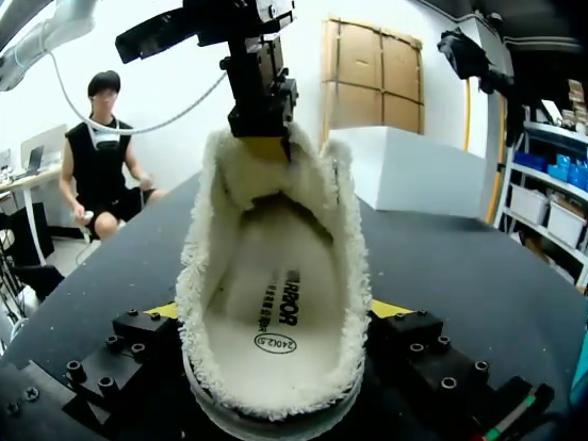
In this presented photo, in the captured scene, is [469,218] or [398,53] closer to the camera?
[469,218]

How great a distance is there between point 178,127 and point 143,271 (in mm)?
1528

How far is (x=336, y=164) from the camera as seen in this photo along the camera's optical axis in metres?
0.117

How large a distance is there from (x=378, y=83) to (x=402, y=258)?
4.996 ft

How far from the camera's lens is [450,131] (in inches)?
48.92

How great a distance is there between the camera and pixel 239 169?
122 millimetres

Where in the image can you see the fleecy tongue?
(257, 159)

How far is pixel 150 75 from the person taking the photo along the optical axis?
3.734 feet

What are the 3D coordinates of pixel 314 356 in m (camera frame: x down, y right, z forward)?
(0.050, 0.008, 0.073)

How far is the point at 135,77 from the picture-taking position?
1.115 meters

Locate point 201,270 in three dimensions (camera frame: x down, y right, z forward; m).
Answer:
(0.019, -0.036, 0.082)

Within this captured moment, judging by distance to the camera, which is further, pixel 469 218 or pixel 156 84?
pixel 156 84

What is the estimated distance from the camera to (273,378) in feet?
0.197

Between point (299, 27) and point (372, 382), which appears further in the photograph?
point (299, 27)

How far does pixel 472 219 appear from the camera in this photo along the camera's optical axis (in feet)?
1.267

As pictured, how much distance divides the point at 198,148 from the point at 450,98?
1.851 metres

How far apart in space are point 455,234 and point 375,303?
0.296 metres

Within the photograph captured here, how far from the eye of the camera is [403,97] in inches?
52.23
